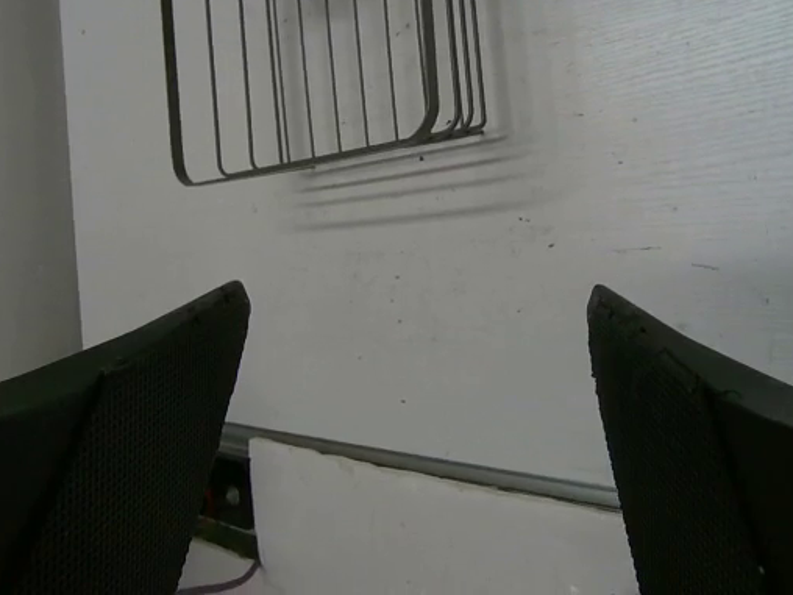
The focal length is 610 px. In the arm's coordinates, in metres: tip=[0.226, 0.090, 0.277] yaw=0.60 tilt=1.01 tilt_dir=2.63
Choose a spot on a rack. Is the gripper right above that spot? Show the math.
Rack: pixel (430, 49)
Spot straight below the gripper: (689, 250)
Offset right in the image ≈ -0.139 m
Offset up in the image ≈ 0.124 m
Image right, in the arm's axes = (cos(yaw), sin(yaw)) = (cos(0.60), sin(0.60)) = (0.825, 0.565)
Image up, in the arm's axes = (-sin(yaw), cos(yaw)) = (-0.565, 0.825)
Move = offset right * image right + offset up * image up = -0.139 * (0.825, 0.565) + 0.124 * (-0.565, 0.825) = (-0.185, 0.024) m
Goal = tip + move = (0.226, 0.090) + (-0.185, 0.024) = (0.041, 0.114) m
Length of the move = sqrt((-0.185)^2 + 0.024^2) = 0.187 m
Lined up (within 0.02 m)? 0.187 >= 0.02, so no
